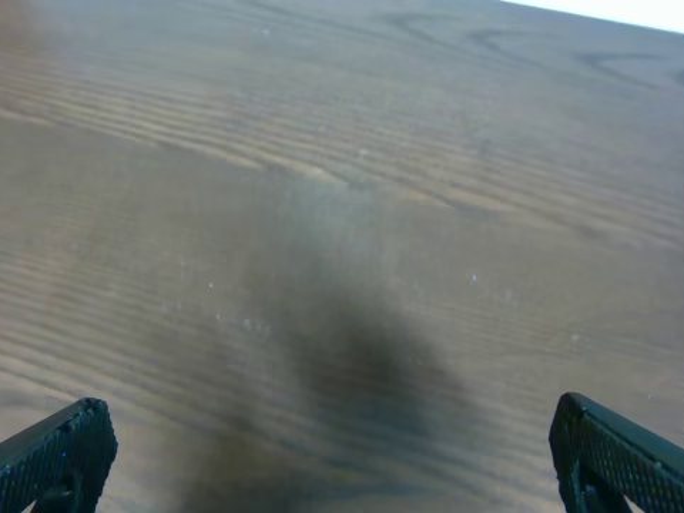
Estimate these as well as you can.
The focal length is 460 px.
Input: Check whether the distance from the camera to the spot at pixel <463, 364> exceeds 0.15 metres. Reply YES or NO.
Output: YES
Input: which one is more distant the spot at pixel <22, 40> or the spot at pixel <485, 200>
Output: spot at pixel <22, 40>
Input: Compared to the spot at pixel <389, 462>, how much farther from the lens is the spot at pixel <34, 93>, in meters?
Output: 0.125
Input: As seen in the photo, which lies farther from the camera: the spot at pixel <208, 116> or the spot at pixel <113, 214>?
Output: spot at pixel <208, 116>
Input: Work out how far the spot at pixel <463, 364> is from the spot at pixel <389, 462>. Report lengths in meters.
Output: 0.068
